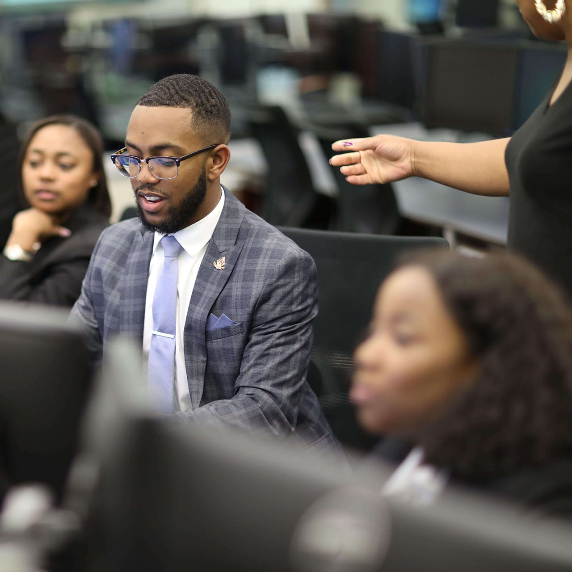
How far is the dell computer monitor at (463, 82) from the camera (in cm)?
593.9
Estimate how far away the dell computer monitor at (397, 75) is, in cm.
750.8
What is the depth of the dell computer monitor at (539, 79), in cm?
519.6
